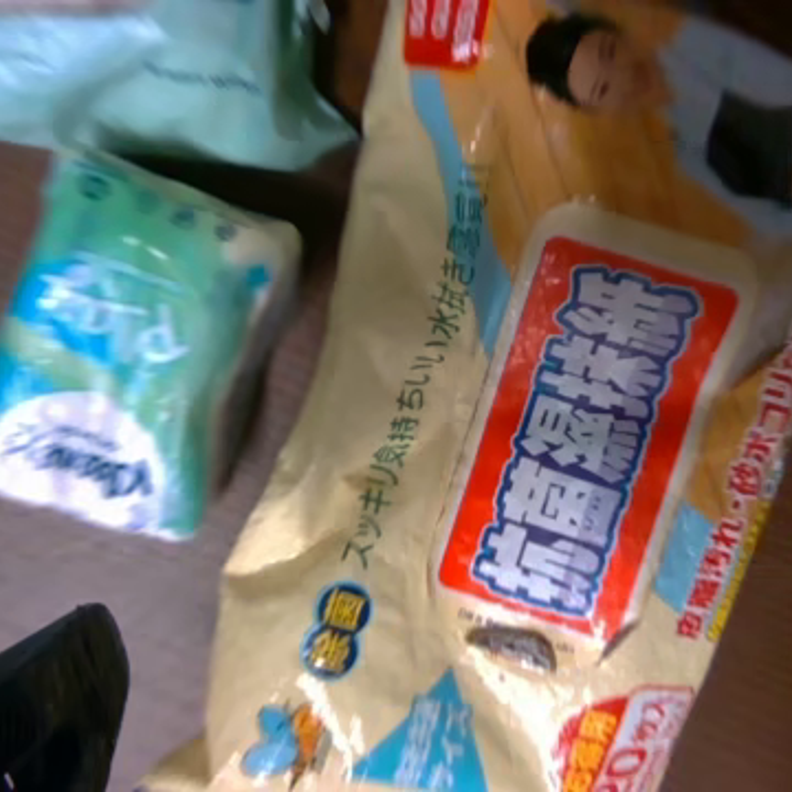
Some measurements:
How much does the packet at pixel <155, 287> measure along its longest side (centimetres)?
Around 7.1 cm.

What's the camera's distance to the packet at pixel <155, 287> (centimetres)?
Around 13.9 cm.

